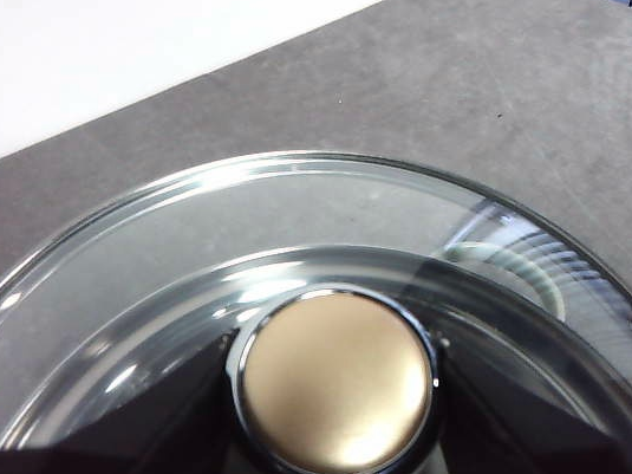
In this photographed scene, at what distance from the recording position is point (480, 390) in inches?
3.75

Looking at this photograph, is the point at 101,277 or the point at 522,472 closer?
the point at 522,472

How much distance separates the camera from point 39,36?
0.51m

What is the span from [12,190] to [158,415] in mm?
493

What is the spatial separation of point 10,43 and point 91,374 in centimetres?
45.4

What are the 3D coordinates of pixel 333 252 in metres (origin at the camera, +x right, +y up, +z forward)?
(0.006, -0.005, 0.175)

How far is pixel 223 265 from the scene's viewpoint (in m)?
0.17

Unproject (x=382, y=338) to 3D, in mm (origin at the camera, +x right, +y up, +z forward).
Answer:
(13, -20, 105)

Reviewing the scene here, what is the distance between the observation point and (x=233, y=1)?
0.63 metres

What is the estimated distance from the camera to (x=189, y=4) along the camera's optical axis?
0.59m

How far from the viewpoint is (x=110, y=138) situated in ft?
1.84

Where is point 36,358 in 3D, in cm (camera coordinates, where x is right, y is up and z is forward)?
(-7.8, -3.4, 15.3)

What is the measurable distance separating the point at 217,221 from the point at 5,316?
0.218ft

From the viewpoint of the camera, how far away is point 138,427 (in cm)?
8.6

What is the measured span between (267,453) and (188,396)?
1.7 centimetres

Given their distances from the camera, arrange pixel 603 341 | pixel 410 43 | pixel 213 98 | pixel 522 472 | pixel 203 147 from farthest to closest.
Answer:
pixel 410 43
pixel 213 98
pixel 203 147
pixel 603 341
pixel 522 472

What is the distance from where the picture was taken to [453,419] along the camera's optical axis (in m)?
0.11

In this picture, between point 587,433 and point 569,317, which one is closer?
point 587,433

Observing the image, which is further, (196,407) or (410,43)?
(410,43)

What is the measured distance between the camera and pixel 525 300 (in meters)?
0.16

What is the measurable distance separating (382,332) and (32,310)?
109mm

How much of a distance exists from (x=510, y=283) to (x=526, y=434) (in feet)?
0.29

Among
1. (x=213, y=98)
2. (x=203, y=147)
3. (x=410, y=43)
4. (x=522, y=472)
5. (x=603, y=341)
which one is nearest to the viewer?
(x=522, y=472)
